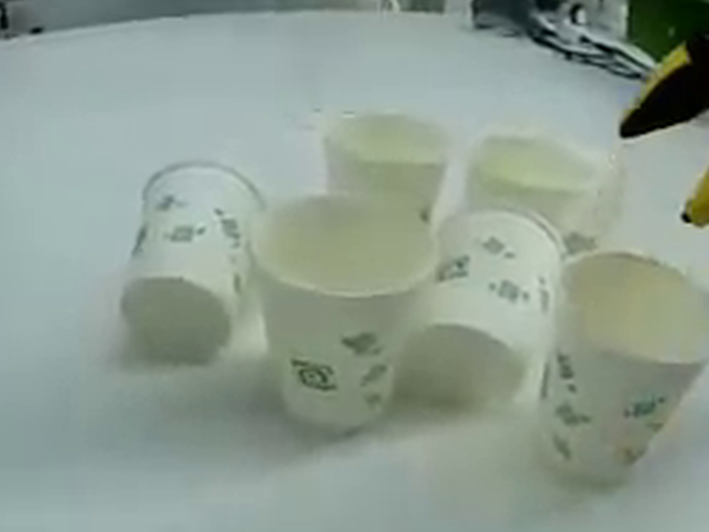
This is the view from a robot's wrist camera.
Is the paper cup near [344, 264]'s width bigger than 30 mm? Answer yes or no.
Yes
